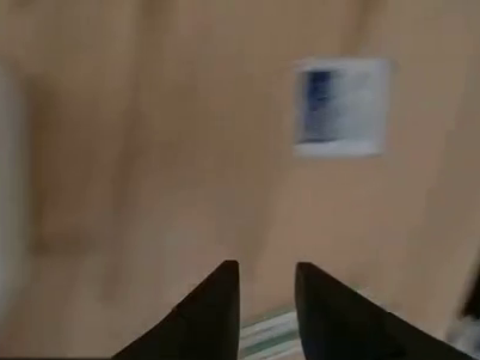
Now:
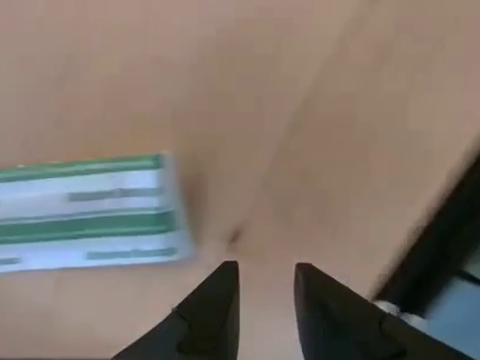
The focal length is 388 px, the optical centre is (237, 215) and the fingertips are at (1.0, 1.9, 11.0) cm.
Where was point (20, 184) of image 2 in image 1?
[286, 315]
